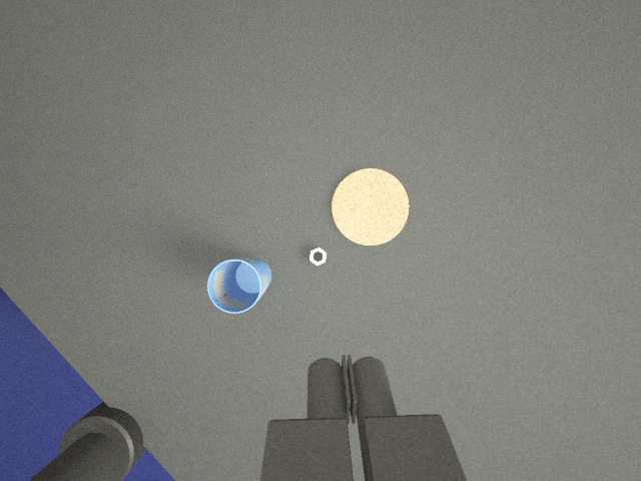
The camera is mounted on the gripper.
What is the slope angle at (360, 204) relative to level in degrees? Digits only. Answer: 0
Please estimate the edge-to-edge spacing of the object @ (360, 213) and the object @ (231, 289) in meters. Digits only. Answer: 0.098
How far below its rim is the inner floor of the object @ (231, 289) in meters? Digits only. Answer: 0.070
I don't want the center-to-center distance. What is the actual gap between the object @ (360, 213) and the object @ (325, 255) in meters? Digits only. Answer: 0.031
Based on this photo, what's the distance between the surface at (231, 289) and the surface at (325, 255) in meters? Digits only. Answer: 0.116
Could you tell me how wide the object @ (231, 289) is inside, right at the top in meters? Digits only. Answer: 0.050
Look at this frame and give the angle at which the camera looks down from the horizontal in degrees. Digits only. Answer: 89
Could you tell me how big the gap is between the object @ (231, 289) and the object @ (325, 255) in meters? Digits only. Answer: 0.050
